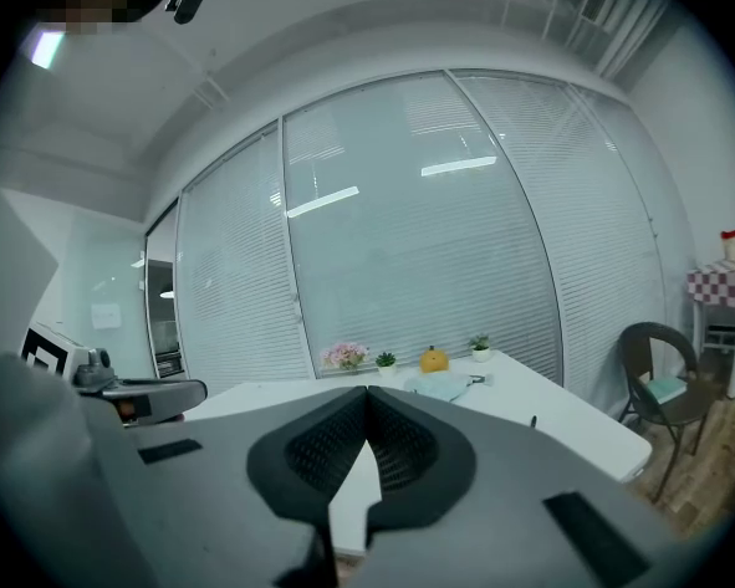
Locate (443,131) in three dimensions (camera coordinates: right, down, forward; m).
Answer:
(0.358, -0.783, 0.697)

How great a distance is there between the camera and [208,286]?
3.129ft

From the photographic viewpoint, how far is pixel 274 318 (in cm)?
82.1

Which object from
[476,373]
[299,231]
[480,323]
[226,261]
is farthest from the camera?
[226,261]

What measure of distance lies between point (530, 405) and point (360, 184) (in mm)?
941

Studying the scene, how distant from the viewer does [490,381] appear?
1.303ft

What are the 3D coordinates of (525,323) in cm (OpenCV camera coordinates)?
(62.5, 11.6, 60.6)

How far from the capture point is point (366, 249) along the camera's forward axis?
752 millimetres

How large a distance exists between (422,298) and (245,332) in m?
0.869

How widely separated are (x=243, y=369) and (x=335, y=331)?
591 millimetres

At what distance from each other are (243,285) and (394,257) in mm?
778

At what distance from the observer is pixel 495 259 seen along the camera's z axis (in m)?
0.643

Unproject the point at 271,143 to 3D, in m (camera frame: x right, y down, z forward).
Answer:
(-0.600, -0.940, 0.921)

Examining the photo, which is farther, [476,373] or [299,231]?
[299,231]

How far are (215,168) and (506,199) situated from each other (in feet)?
6.132

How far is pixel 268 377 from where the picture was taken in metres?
0.813

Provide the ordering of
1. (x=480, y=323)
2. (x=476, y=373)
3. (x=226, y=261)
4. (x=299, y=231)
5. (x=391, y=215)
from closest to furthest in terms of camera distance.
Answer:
(x=476, y=373)
(x=480, y=323)
(x=391, y=215)
(x=299, y=231)
(x=226, y=261)

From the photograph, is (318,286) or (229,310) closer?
(318,286)

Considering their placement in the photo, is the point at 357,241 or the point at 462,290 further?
the point at 357,241

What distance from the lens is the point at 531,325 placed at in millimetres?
599

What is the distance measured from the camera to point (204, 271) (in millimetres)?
972

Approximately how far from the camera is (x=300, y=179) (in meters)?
0.842

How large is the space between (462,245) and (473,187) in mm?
273
